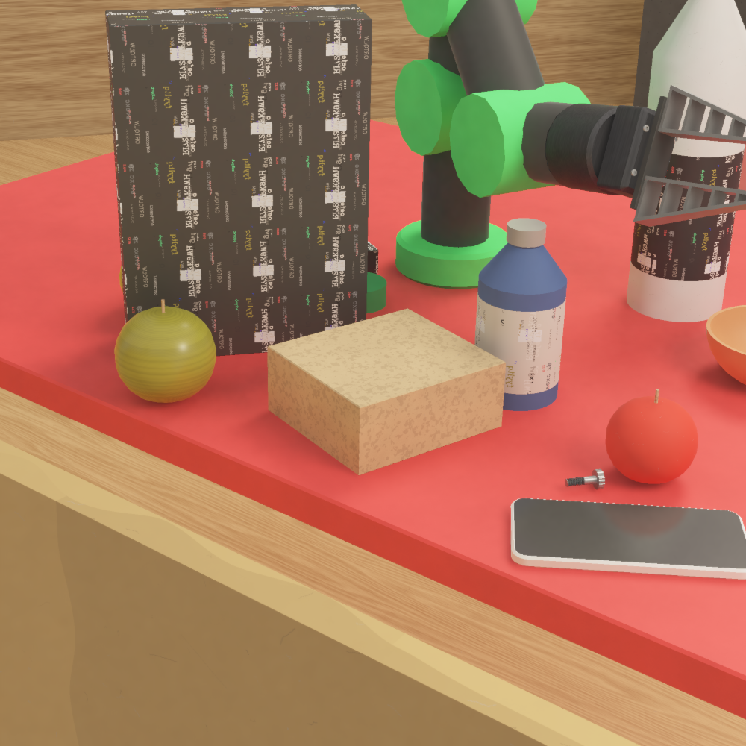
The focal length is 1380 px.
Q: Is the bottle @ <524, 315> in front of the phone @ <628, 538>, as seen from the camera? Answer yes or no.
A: No.
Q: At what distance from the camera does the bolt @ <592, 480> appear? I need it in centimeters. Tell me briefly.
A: The depth of the bolt @ <592, 480> is 97.6 cm.
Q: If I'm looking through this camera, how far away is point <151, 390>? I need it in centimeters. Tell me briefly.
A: Looking through the camera, point <151, 390> is about 105.7 cm away.
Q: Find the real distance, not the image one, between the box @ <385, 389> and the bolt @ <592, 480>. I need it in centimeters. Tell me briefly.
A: The distance of the box @ <385, 389> from the bolt @ <592, 480> is about 16.1 cm.
